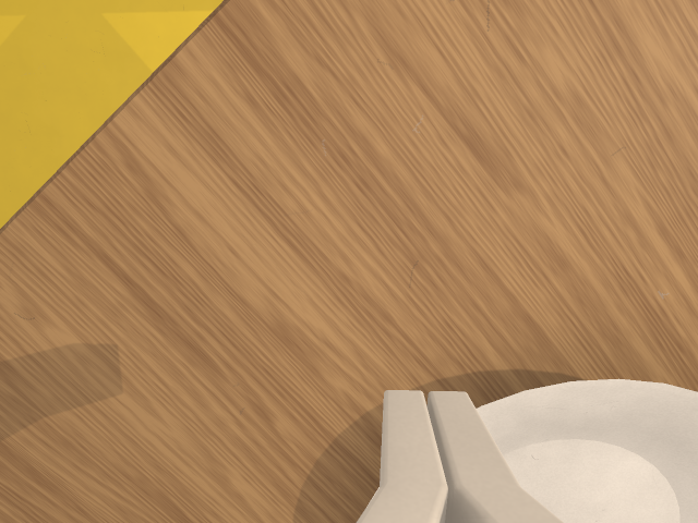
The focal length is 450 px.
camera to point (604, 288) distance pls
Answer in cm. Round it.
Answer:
About 16 centimetres
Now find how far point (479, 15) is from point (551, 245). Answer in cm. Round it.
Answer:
About 8 centimetres
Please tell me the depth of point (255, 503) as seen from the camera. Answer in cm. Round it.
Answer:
About 20 centimetres
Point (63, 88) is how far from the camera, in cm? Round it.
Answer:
About 85 centimetres
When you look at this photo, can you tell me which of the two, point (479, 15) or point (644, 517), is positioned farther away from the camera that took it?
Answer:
Point (644, 517)
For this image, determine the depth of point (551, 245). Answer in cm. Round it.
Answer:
About 16 centimetres
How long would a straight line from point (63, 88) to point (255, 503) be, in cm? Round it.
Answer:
About 93 centimetres
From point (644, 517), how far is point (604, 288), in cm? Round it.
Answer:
About 11 centimetres
